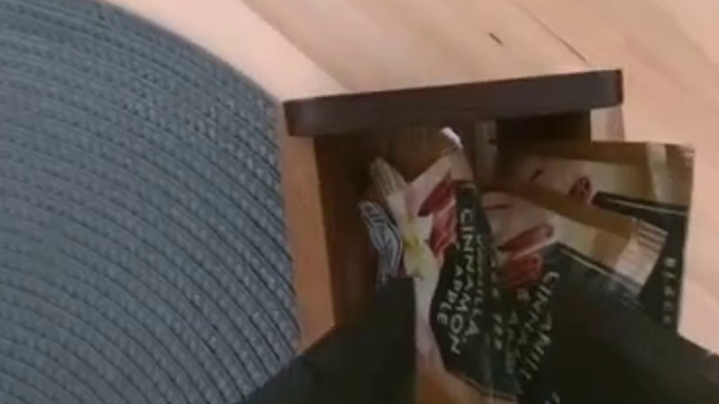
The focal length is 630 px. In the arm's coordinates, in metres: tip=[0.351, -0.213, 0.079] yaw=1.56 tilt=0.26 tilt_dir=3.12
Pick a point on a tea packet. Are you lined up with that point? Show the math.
Tea packet: pixel (632, 179)
Going straight down, the gripper lands at: (481, 275)
Offset right in the picture ≈ 0.030 m
Offset up in the picture ≈ 0.020 m
Picture right, in the arm's axes = (cos(yaw), sin(yaw)) = (cos(1.56), sin(1.56)) = (0.011, 1.000)
Picture up, in the arm's axes = (-sin(yaw), cos(yaw)) = (-1.000, 0.011)
Move = offset right × picture right + offset up × picture up = 0.030 × (0.011, 1.000) + 0.020 × (-1.000, 0.011) = (-0.020, 0.030) m
Target = tip + move = (0.351, -0.213) + (-0.020, 0.030) = (0.331, -0.183) m
Length of the move = √((-0.020)² + 0.030²) = 0.036 m
Lined up (within 0.02 m)? 0.036 ≥ 0.02, so no
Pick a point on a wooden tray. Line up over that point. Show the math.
Wooden tray: pixel (562, 105)
Going straight down, the gripper lands at: (481, 275)
Offset right in the picture ≈ 0.017 m
Offset up in the picture ≈ 0.035 m
Picture right, in the arm's axes = (cos(yaw), sin(yaw)) = (cos(1.56), sin(1.56)) = (0.011, 1.000)
Picture up, in the arm's axes = (-sin(yaw), cos(yaw)) = (-1.000, 0.011)
Move = offset right × picture right + offset up × picture up = 0.017 × (0.011, 1.000) + 0.035 × (-1.000, 0.011) = (-0.035, 0.017) m
Target = tip + move = (0.351, -0.213) + (-0.035, 0.017) = (0.316, -0.196) m
Length of the move = √((-0.035)² + 0.017²) = 0.039 m
Lined up before the move (within 0.02 m)? 0.039 ≥ 0.02, so no
